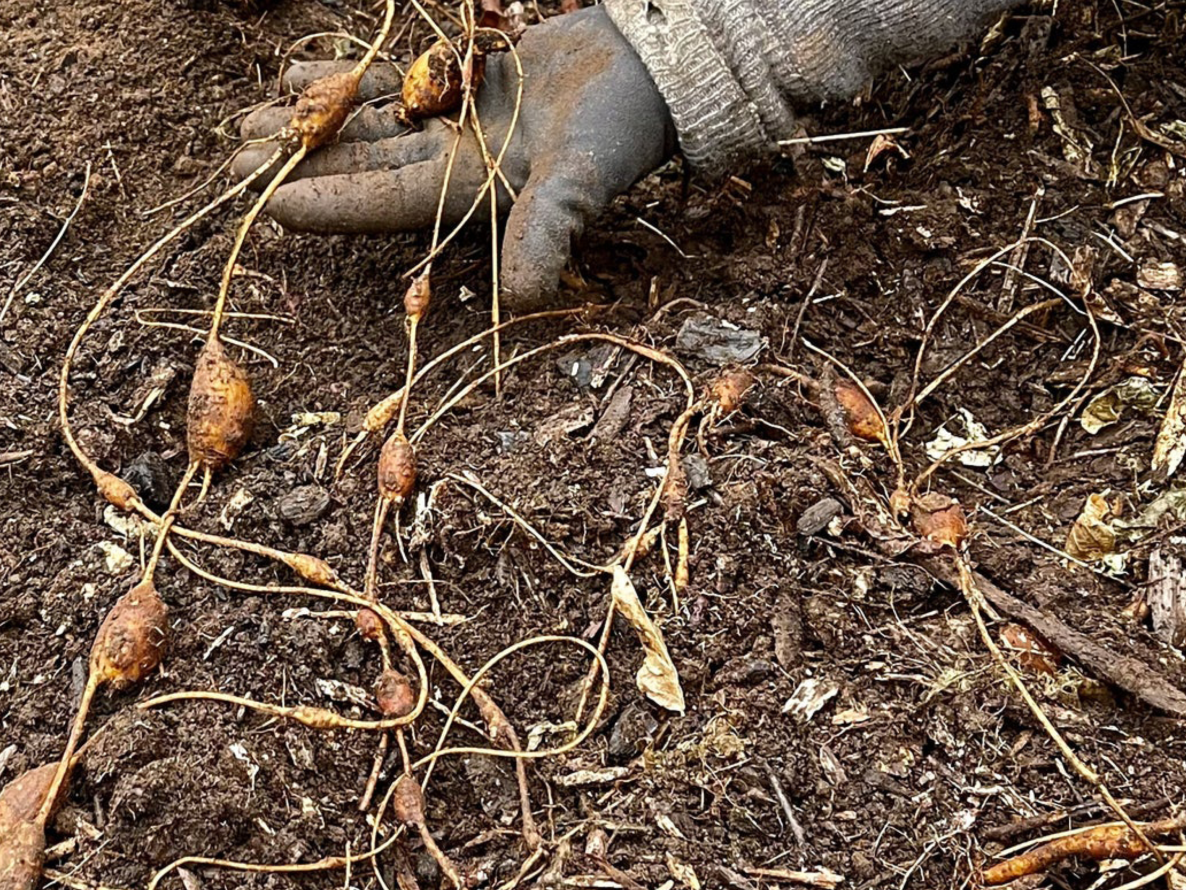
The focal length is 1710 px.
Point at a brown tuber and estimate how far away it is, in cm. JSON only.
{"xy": [19, 842], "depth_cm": 60.3}
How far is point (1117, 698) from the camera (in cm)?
62.2
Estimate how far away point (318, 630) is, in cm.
65.9
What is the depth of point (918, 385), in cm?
71.1
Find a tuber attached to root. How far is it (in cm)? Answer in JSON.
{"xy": [1070, 849], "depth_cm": 57.8}
